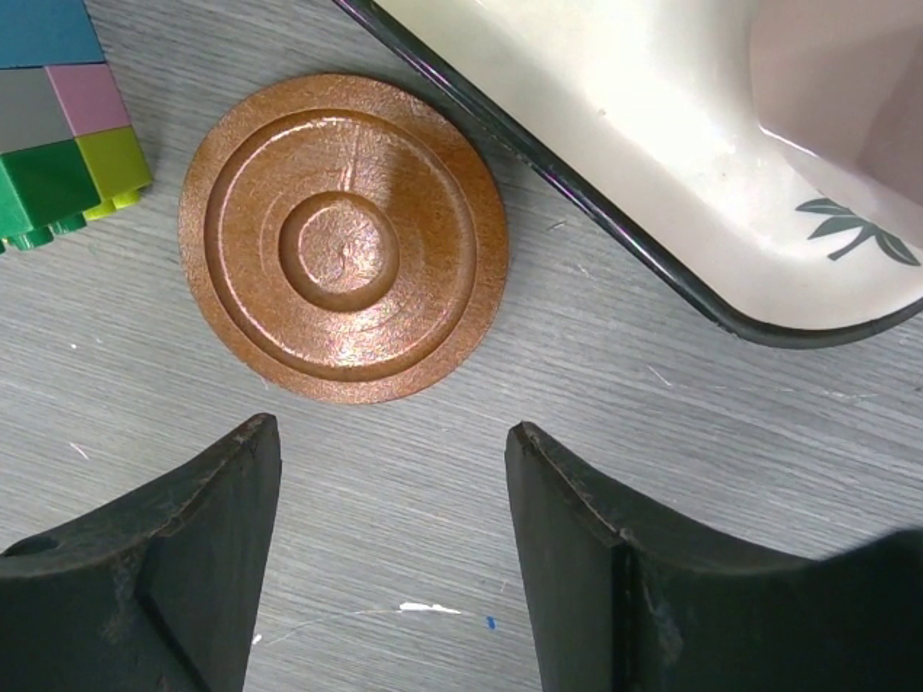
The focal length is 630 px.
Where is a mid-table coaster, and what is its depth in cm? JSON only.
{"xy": [345, 246], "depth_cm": 20.9}
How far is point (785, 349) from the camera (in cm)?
19.4
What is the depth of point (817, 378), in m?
0.214
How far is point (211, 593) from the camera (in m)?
0.096
